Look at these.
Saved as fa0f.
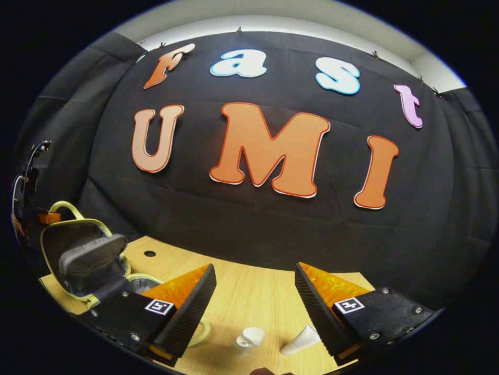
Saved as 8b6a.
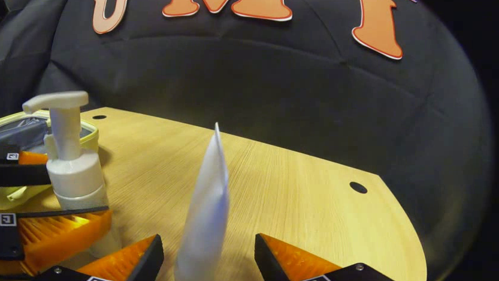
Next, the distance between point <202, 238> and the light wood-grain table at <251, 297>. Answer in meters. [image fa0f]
Around 0.315 metres.
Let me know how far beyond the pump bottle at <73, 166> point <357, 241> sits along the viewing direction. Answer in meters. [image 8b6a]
Around 0.164 metres.
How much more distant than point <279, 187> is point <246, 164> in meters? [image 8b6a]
Around 0.059 metres.
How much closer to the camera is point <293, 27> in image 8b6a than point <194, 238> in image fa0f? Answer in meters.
0.226 metres.
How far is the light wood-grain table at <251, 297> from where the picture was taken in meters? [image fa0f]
Around 0.433 metres.
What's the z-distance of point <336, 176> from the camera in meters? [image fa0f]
Around 0.489 metres.
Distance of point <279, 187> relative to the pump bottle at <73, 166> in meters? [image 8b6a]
Around 0.340 metres.
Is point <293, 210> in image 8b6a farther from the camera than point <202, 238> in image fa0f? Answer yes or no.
No.
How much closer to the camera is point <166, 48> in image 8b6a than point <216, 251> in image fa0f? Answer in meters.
0.153 metres.
